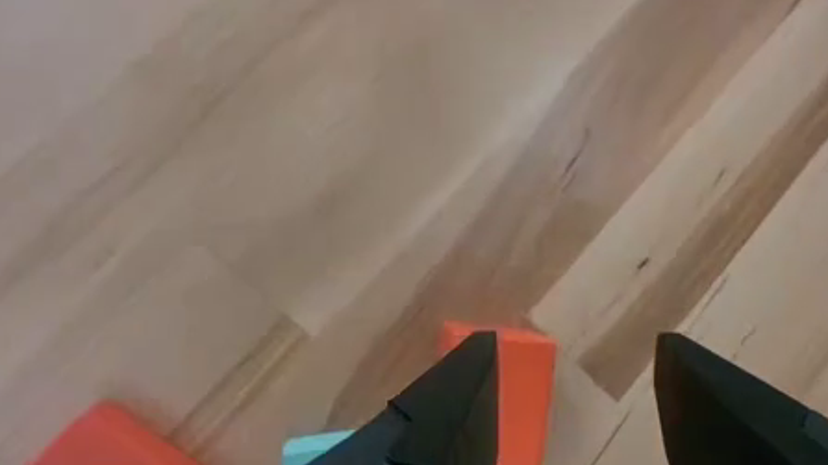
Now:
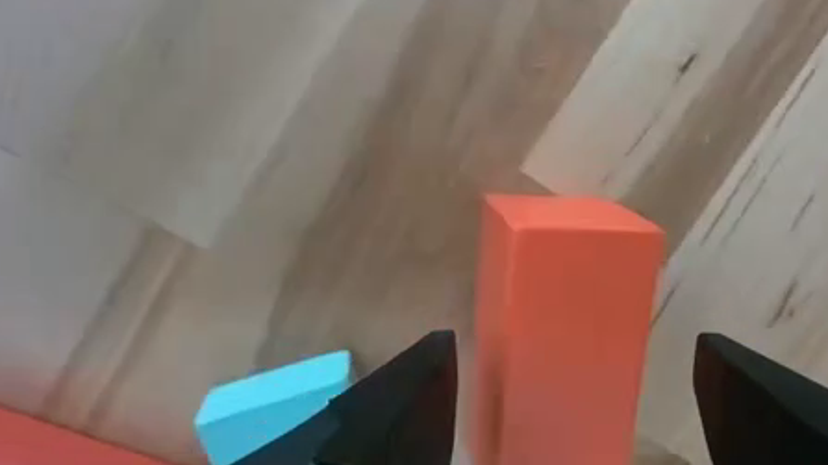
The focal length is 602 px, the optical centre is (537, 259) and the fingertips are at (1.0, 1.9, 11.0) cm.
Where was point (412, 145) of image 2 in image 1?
[460, 290]
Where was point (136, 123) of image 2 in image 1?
[295, 251]
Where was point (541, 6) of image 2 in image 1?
[553, 217]
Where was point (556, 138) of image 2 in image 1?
[553, 299]
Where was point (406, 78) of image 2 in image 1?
[464, 248]
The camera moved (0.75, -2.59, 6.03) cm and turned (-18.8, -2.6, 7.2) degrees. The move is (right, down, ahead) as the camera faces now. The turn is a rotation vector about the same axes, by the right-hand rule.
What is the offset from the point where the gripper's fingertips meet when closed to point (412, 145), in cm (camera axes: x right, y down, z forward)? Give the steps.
Same point in image 1: (460, 290)
Lens distortion: small
Corrected for the turn = (460, 290) rotated by (18.8, 2.6, -7.2) degrees = (477, 97)
Disparity in x = 477 - 412 = 65 px
Pixels from centre = 477 - 537 = -60 px
Depth = (focal length · move right - pixels from centre · move ahead) / disparity = (602 · 0.75 - (-60) · 6.03) / 65 = (451.5 - (-361.8)) / 65 = 813.3 / 65 = 12.5 cm
Right of the camera = (x - centre x) · depth / focal length = (412 - 537) · 12.5 / 602 = -2.6 cm
Down from the camera = (y - centre y) · depth / focal length = (145 - 259) · 12.5 / 602 = -2.4 cm
Offset = (right, down, depth) - fingertips = (-2.6, -2.4, 12.5) - (1.0, 1.9, 11.0) = (-3.6, -4.3, 1.5) cm
Between the fingers? no
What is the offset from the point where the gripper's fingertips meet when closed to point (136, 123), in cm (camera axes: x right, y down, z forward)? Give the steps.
Same point in image 1: (295, 251)
Lens distortion: small
Corrected for the turn = (295, 251) rotated by (18.8, 2.6, -7.2) degrees = (303, 79)
Disparity in x = 303 - 136 = 167 px
Pixels from centre = 303 - 537 = -234 px
Depth = (focal length · move right - pixels from centre · move ahead) / disparity = (602 · 0.75 - (-234) · 6.03) / 167 = (451.5 - (-1411.02)) / 167 = 1862.52 / 167 = 11.2 cm
Right of the camera = (x - centre x) · depth / focal length = (136 - 537) · 11.2 / 602 = -7.5 cm
Down from the camera = (y - centre y) · depth / focal length = (123 - 259) · 11.2 / 602 = -2.5 cm
Offset = (right, down, depth) - fingertips = (-7.5, -2.5, 11.2) - (1.0, 1.9, 11.0) = (-8.5, -4.4, 0.2) cm
Between the fingers? no
